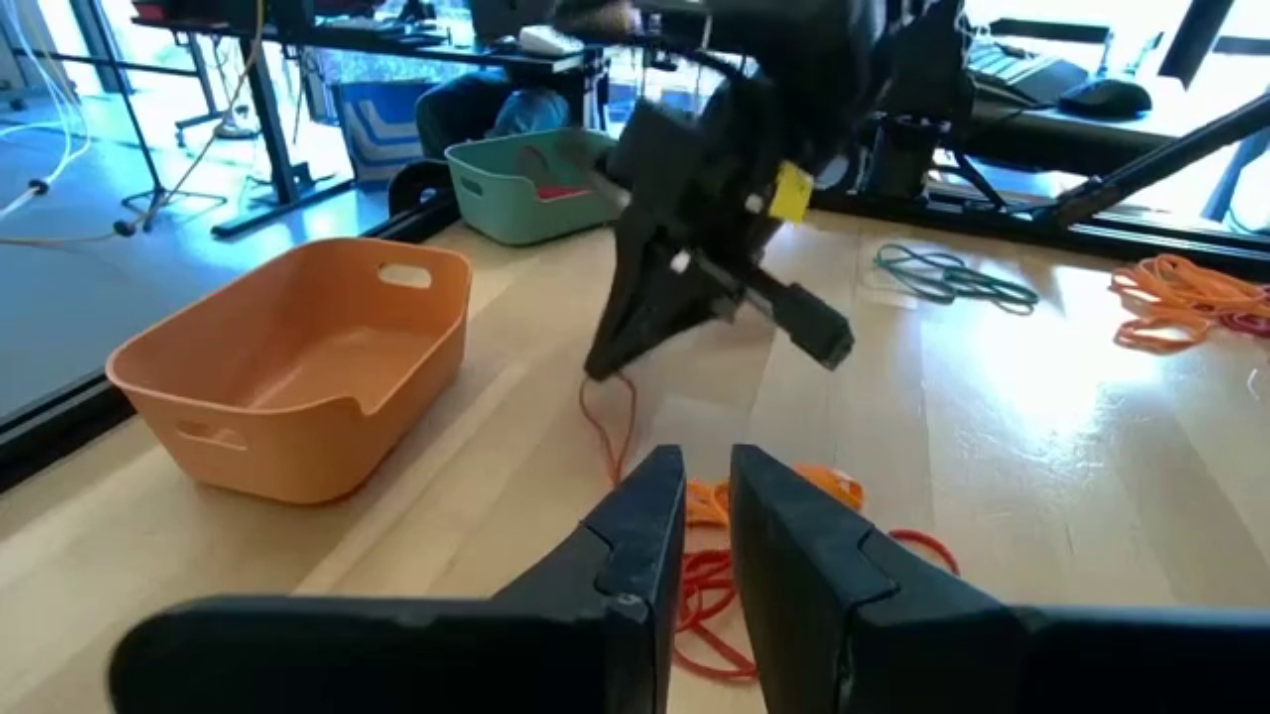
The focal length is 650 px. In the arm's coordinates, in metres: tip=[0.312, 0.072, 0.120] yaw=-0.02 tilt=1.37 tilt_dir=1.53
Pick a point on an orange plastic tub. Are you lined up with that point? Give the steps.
Orange plastic tub: pixel (284, 377)
Where the gripper would land, going straight down: below the image
Gap right in the image: about -0.190 m
Gap up in the image: about 0.200 m
Image right, in the arm's axes = (cos(yaw), sin(yaw)) = (cos(-0.02), sin(-0.02)) = (1.000, -0.020)
Image up, in the arm's axes = (-sin(yaw), cos(yaw)) = (0.020, 1.000)
Move = gap right * image right + gap up * image up = -0.190 * (1.000, -0.020) + 0.200 * (0.020, 1.000) = (-0.186, 0.204) m
New position = tip + move = (0.312, 0.072) + (-0.186, 0.204) = (0.126, 0.276) m
Distance to move = sqrt((-0.186)^2 + 0.204^2) = 0.276 m
Lined up (within 0.02 m)? 0.276 >= 0.02, so no
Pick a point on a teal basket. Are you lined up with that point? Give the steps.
Teal basket: pixel (512, 211)
Where the gripper would land, going straight down: below the image
Gap right in the image: about -0.103 m
Gap up in the image: about 0.398 m
Image right, in the arm's axes = (cos(yaw), sin(yaw)) = (cos(-0.02), sin(-0.02)) = (1.000, -0.020)
Image up, in the arm's axes = (-sin(yaw), cos(yaw)) = (0.020, 1.000)
Move = gap right * image right + gap up * image up = -0.103 * (1.000, -0.020) + 0.398 * (0.020, 1.000) = (-0.095, 0.400) m
New position = tip + move = (0.312, 0.072) + (-0.095, 0.400) = (0.217, 0.472) m
Distance to move = sqrt((-0.095)^2 + 0.400^2) = 0.411 m
Lined up (within 0.02 m)? 0.411 >= 0.02, so no
